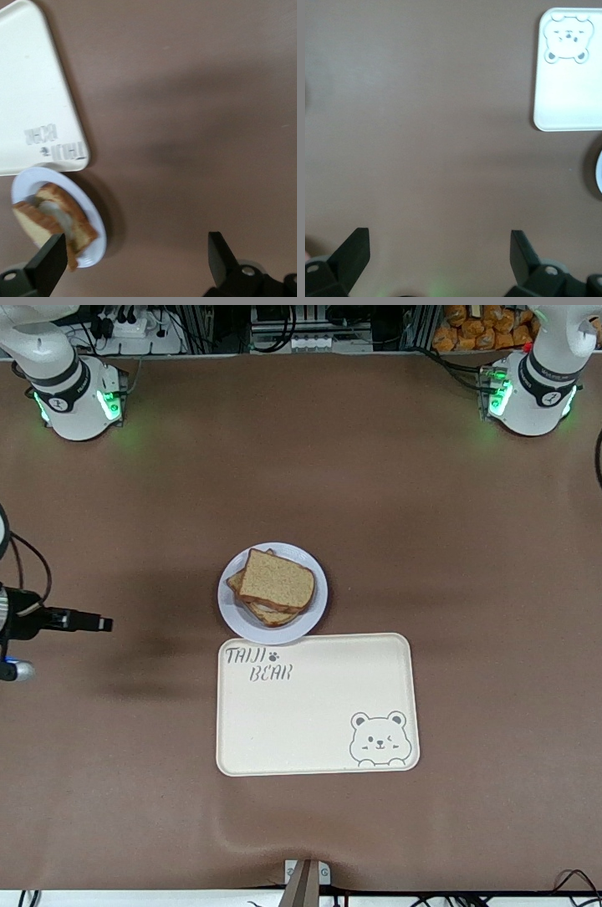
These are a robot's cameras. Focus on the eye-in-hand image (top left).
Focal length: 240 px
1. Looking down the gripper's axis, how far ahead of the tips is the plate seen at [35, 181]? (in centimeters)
27.9
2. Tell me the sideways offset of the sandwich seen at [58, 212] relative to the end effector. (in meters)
left 0.154
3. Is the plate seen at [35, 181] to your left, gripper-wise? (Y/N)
Y
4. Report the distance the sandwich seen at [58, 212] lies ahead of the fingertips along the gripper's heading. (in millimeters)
250
